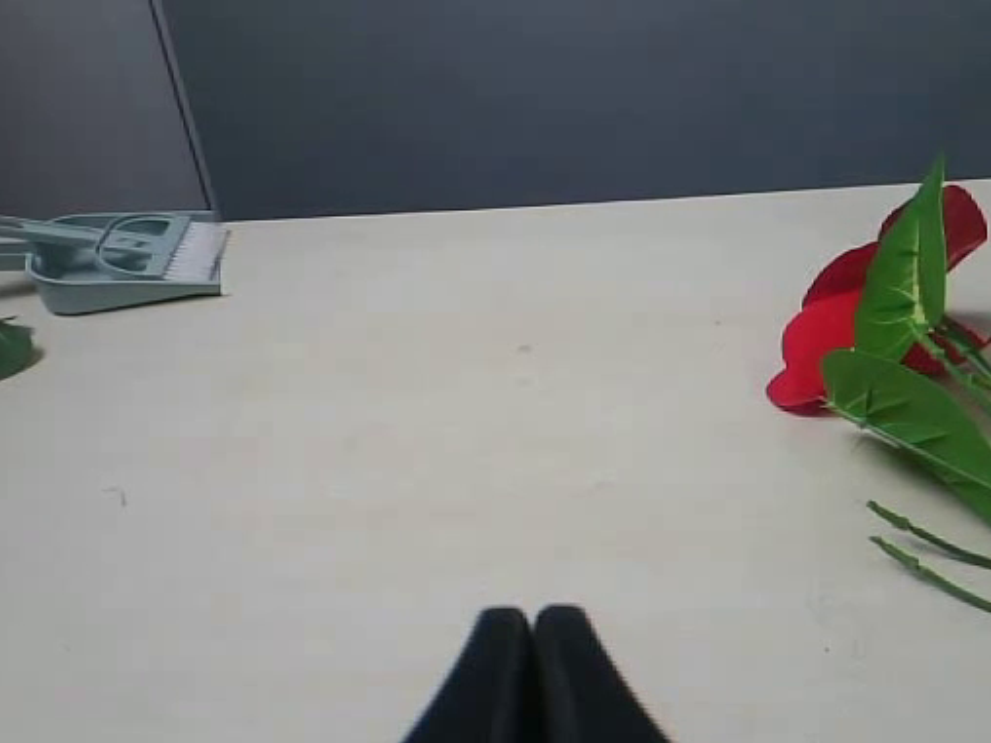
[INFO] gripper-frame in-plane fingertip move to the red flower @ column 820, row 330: 13.6 cm to the right and 4.2 cm down
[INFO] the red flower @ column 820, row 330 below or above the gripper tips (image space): above
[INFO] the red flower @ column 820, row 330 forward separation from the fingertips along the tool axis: 32.6 cm
